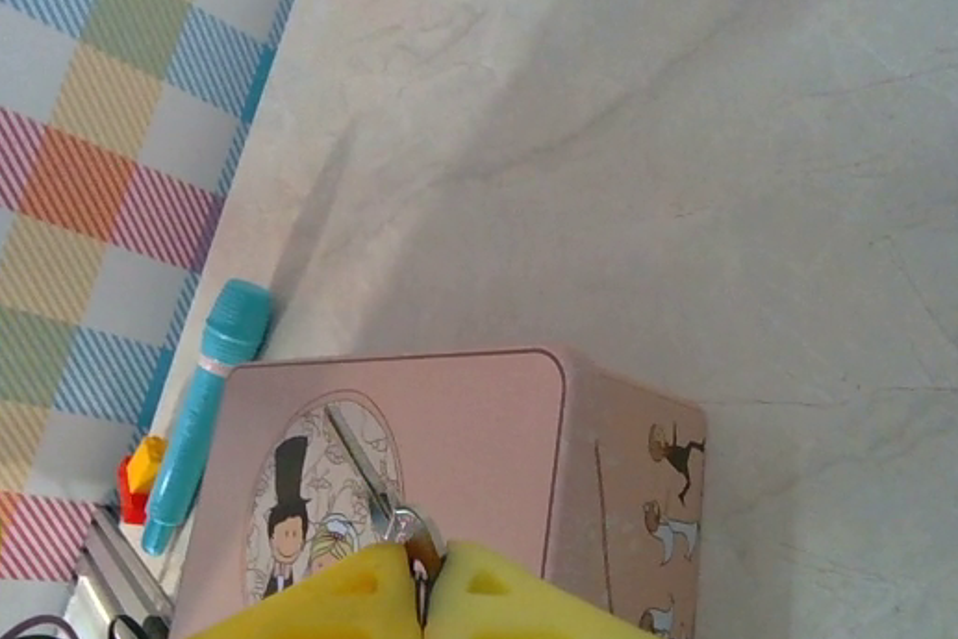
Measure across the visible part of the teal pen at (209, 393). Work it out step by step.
True span ≈ 23.0 cm
Edges: (146, 551), (253, 284)
Span in the image = √((253 − 146)² + (551 − 284)²) = 288 px
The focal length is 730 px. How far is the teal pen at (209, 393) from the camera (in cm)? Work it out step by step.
Distance = focal length × true span ÷ span in the image = 730 × 23.0 ÷ 288 = 58.3 cm
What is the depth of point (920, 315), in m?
0.231
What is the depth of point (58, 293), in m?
0.707
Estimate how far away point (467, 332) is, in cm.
39.3
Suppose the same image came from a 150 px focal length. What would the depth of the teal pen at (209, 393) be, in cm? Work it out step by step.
Distance = focal length × true span ÷ span in the image = 150 × 23.0 ÷ 288 = 12.0 cm
